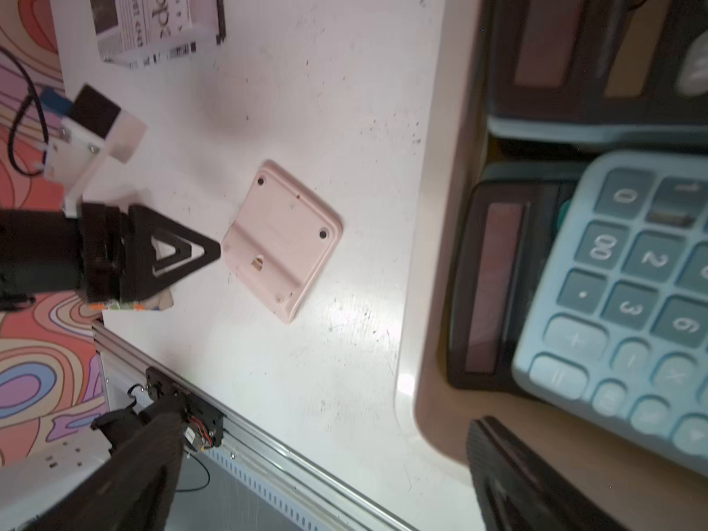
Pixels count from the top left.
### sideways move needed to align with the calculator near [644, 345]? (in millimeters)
Right: 137 mm.

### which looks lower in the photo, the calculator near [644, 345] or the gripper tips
The gripper tips.

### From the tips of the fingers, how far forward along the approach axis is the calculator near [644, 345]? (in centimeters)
4.1 cm.

